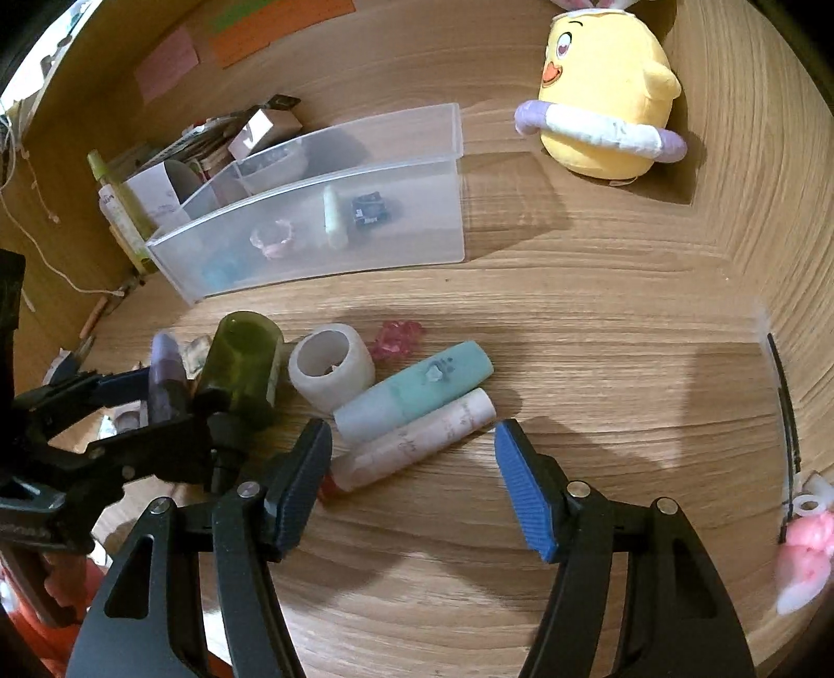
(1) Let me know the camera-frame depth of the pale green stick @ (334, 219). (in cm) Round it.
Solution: 18cm
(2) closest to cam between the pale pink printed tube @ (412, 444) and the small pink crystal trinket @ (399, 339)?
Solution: the pale pink printed tube
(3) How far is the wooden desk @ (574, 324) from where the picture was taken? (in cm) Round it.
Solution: 15cm
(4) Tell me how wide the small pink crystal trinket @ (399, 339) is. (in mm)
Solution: 26mm
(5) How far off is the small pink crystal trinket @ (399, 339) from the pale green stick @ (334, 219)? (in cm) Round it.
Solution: 8cm
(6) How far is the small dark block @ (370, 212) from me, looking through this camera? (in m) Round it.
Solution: 0.17m
